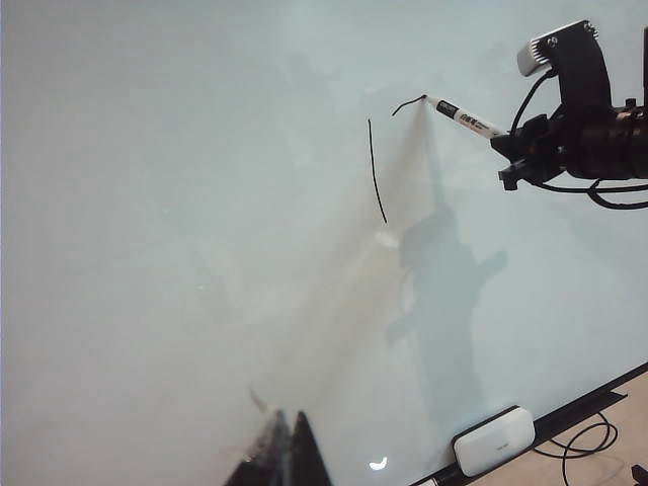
camera range to the spot at (620, 24) (meters) = 0.635
camera range to the spot at (32, 470) (meters) = 0.525
lens-to-spot at (467, 275) distance (meters) = 0.643
camera range gap the spot at (119, 57) over the spot at (577, 104) (meters) = 0.078
camera-nearest of the spot at (125, 272) and the spot at (536, 71) = spot at (536, 71)
estimated 3D distance, the spot at (467, 275) to the spot at (577, 104) (meters) = 0.300
